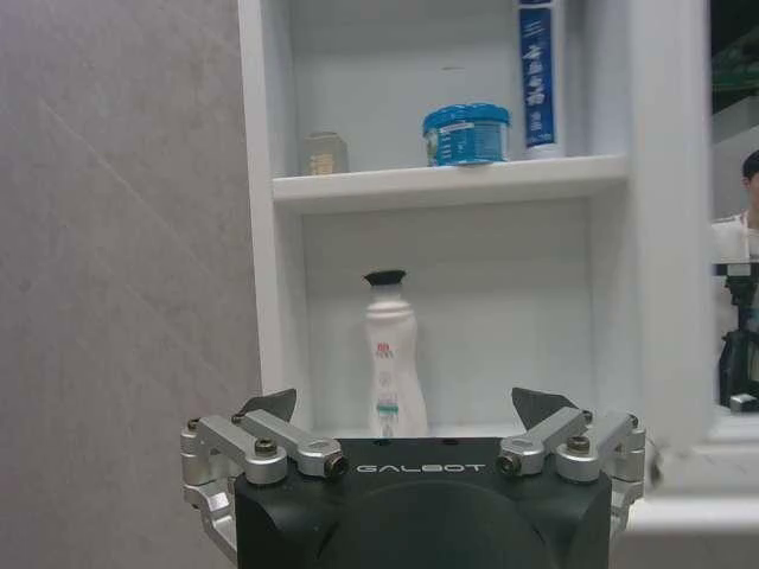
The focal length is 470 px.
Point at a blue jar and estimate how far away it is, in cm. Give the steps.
Pixel: (469, 133)
Endpoints: (424, 136), (507, 132)
Span in pixels = √((507 - 424)² + (136 - 132)²) = 83 px
True span ≈ 6.2 cm
Distance = focal length · true span / span in pixels = 470 · 6.2 / 83 = 35.1 cm
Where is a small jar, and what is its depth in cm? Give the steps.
Pixel: (323, 153)
Endpoints: (304, 153), (346, 153)
Span in pixels = 346 - 304 = 42 px
True span ≈ 3.5 cm
Distance = focal length · true span / span in pixels = 470 · 3.5 / 42 = 39.2 cm
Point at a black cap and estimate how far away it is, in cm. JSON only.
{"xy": [386, 277], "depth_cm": 37.5}
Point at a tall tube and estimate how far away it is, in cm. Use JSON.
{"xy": [536, 71], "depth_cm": 39.3}
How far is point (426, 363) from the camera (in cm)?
44.9
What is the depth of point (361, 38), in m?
0.435
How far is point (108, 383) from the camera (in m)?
0.486
